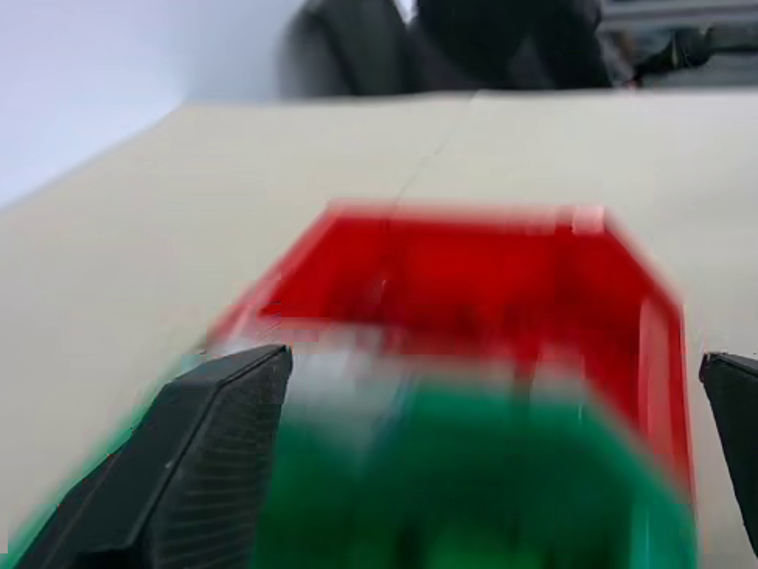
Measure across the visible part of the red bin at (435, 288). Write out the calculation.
Actual span ≈ 19.4 cm
Opposite edges: (293, 245), (684, 364)
Span in the image = √((684 - 293)² + (364 - 245)²) = 409 px
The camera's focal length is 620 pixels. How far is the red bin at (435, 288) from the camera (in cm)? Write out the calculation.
Depth = focal length · actual span / span in the image = 620 · 19.4 / 409 = 29.4 cm
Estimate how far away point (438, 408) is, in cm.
19.9
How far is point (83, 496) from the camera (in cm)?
6.1
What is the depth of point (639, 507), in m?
0.191
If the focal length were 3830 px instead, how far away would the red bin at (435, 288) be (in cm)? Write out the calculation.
Depth = focal length · actual span / span in the image = 3830 · 19.4 / 409 = 181.7 cm
